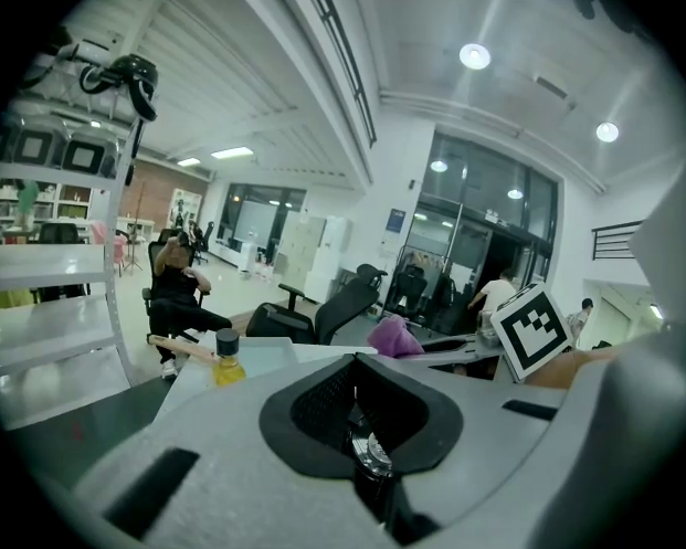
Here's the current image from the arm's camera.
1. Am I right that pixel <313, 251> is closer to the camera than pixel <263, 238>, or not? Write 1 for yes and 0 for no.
1
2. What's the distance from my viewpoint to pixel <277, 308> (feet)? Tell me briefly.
4.4 feet.
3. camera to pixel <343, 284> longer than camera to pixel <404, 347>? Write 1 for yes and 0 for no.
1
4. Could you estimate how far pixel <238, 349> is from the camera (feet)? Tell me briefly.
Depth: 0.7 feet.
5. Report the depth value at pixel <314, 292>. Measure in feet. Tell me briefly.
That's 10.2 feet.
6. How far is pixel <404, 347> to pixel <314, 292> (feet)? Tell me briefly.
Roughly 9.8 feet in a straight line.
